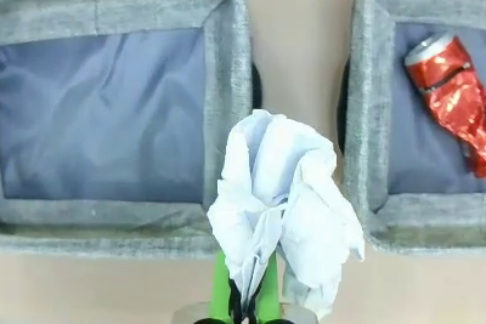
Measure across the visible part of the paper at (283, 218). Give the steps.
Real size ~ 7.0 cm
Opposite edges: (248, 117), (316, 312)
Size in the image = sqrt((316 - 248)**2 + (312 - 117)**2) = 207 px
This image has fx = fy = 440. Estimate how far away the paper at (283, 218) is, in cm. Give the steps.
Distance = focal length * real size / size in the image = 440 * 7.0 / 207 = 14.9 cm
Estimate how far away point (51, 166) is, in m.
0.410
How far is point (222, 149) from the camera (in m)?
0.382
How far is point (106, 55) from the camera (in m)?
0.385
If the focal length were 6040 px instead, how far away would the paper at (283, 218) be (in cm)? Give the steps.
Distance = focal length * real size / size in the image = 6040 * 7.0 / 207 = 204.3 cm
